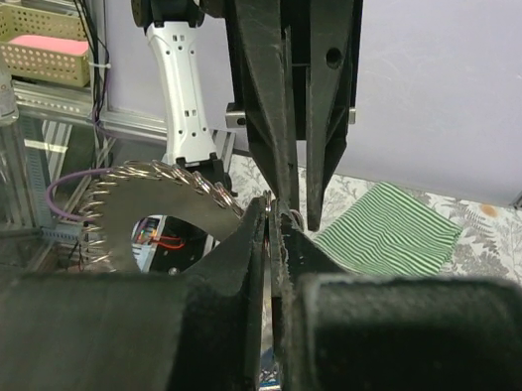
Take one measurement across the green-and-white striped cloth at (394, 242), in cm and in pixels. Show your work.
Actual span ≈ 18.7 cm
Edges: (345, 211), (438, 270)
Apparent span = √((438 - 345)² + (270 - 211)²) = 110 px
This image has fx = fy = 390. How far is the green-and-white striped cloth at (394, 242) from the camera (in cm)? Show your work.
Distance = focal length · actual span / apparent span = 390 · 18.7 / 110 = 66.3 cm
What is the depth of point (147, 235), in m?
0.596
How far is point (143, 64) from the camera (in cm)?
79.1
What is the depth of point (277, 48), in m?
0.180
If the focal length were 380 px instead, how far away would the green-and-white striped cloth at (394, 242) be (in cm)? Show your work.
Distance = focal length · actual span / apparent span = 380 · 18.7 / 110 = 64.6 cm
